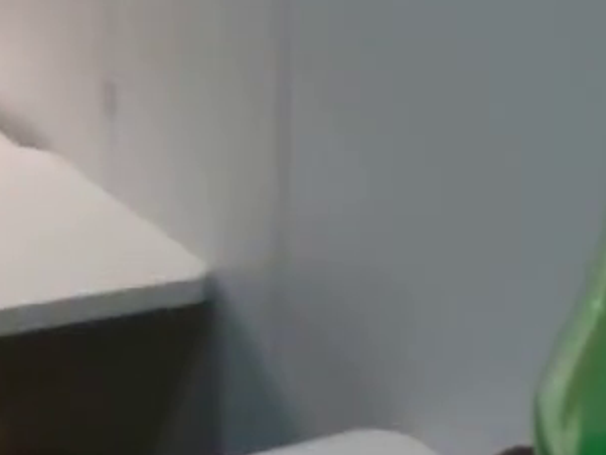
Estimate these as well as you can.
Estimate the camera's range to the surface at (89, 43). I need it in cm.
Roughly 136.2 centimeters
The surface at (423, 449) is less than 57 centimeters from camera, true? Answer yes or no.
No
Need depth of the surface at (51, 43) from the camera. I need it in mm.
Roughly 1474 millimeters
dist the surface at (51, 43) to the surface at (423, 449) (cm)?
Roughly 80.1 centimeters
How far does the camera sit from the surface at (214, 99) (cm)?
Roughly 110.7 centimeters
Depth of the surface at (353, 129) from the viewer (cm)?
Roughly 90.2 centimeters
